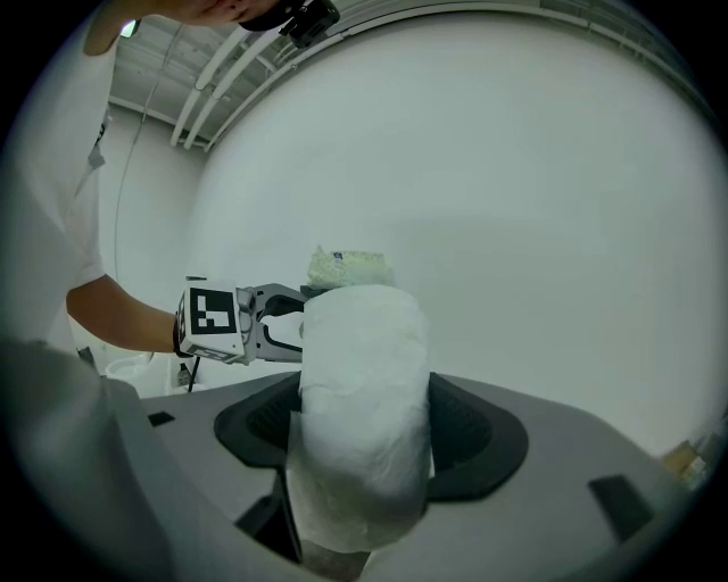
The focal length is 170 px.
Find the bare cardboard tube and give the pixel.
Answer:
I can't answer that: there isn't a bare cardboard tube in the photo.
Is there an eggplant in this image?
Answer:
nope
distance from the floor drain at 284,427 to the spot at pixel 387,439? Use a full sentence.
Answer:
I can't answer that: there isn't a floor drain in the photo.
Point to a full new roll.
Answer:
365,398
